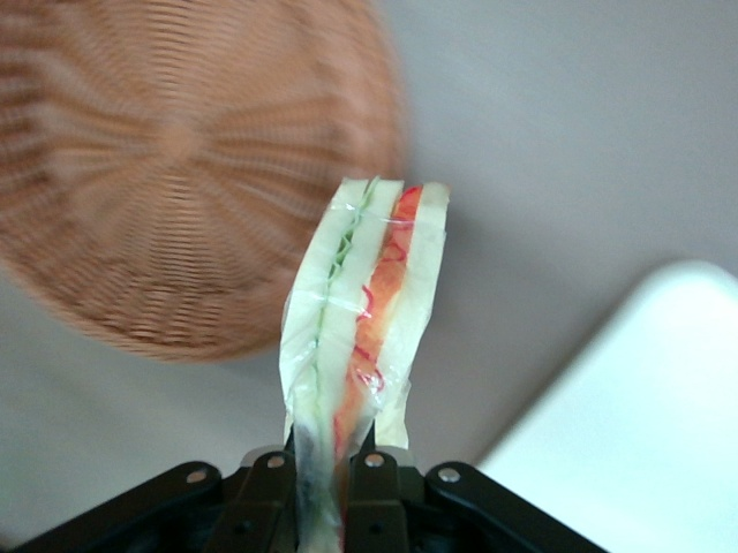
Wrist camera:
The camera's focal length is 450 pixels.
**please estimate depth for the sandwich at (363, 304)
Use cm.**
13.9 centimeters

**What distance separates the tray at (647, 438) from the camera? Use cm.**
33.4 centimeters

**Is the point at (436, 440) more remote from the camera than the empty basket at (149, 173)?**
yes

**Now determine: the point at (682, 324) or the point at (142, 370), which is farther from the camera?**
the point at (142, 370)

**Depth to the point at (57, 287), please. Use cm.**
31.0 centimeters

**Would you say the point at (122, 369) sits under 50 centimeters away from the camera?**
yes

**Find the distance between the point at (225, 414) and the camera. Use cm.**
38.5 centimeters

